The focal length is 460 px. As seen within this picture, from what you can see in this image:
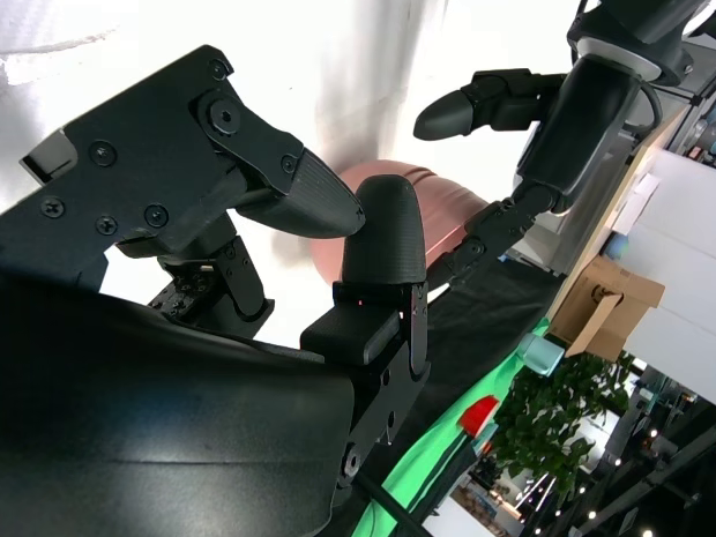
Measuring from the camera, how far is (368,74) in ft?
1.07

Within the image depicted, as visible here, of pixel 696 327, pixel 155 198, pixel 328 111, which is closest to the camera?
pixel 155 198

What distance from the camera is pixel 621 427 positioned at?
490.7cm

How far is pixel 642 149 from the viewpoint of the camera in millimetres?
1557

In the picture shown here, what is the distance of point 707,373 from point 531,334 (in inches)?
62.82

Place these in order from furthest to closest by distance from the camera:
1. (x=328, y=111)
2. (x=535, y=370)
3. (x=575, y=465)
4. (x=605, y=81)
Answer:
(x=575, y=465) → (x=535, y=370) → (x=328, y=111) → (x=605, y=81)

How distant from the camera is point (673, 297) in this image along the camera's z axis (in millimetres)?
1998

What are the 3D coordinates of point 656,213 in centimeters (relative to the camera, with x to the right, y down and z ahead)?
(126.3, -23.5, 189.8)

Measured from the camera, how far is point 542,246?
1944 millimetres

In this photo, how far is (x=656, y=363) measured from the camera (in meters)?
2.16

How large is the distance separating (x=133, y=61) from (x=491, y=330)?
950mm

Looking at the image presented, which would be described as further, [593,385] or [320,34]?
[593,385]

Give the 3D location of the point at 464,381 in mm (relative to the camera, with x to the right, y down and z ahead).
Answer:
(221, 235, 938)

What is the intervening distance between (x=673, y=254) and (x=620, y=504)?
399.2 centimetres

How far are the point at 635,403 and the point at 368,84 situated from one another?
18.758 feet

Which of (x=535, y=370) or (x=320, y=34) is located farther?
(x=535, y=370)

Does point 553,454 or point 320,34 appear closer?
point 320,34

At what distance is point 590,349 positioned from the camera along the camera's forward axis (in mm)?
2048

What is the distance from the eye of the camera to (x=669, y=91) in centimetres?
180.1

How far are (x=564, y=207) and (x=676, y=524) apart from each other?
5.44m

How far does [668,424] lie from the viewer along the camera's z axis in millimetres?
4765

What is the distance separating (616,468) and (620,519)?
0.50 meters

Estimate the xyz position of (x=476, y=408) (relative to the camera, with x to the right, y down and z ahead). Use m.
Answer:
(0.249, 0.294, 0.951)
